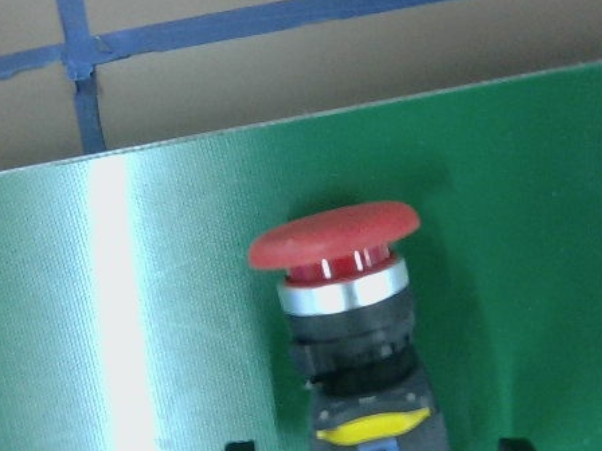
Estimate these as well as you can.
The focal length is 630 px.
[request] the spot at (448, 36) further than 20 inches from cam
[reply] no
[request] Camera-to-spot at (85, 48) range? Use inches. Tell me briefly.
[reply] Roughly 9.1 inches.
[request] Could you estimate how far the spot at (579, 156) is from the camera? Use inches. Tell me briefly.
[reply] About 6.1 inches.
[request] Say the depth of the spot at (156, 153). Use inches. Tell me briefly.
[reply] About 6.4 inches.
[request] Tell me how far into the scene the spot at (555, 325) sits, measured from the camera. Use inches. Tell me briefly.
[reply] That's 6.2 inches.
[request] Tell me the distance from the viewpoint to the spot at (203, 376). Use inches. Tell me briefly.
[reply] Maybe 6.6 inches.
